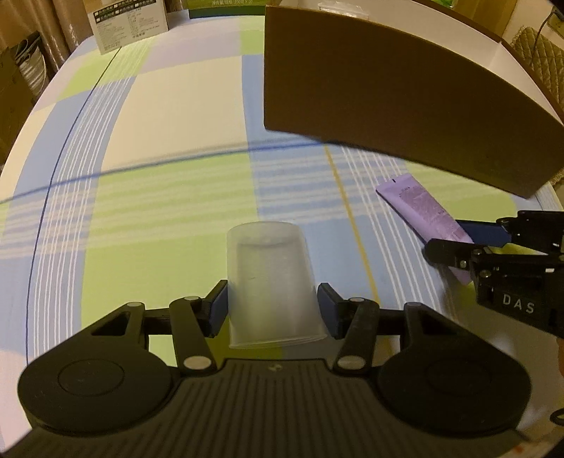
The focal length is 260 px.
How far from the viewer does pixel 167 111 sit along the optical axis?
245 mm

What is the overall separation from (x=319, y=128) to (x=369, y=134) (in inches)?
1.77

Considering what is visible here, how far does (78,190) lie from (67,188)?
0.060 ft

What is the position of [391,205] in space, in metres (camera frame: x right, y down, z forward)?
(0.097, -0.016, 0.203)

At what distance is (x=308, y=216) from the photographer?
19.6cm

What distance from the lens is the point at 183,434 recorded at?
36 millimetres

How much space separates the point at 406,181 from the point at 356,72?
0.098m

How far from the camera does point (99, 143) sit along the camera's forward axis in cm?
22.5

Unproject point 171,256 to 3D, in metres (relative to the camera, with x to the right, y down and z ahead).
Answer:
(-0.074, 0.023, 0.177)

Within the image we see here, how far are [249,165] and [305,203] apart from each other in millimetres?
58

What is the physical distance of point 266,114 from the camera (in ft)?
0.702

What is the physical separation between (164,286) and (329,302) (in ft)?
0.377

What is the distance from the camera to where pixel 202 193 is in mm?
202

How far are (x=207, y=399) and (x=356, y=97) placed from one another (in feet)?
0.670

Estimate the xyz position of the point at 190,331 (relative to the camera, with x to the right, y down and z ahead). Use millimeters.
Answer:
(-27, 34, 76)

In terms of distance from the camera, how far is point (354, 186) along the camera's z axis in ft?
0.691

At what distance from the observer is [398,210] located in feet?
0.644

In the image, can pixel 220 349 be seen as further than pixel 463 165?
No

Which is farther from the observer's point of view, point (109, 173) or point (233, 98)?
point (233, 98)

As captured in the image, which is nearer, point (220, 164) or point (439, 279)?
point (439, 279)

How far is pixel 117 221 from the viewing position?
0.188 metres

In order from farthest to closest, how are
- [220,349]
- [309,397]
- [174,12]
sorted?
[174,12], [220,349], [309,397]

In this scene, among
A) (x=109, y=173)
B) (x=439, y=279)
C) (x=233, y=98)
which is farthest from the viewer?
(x=233, y=98)
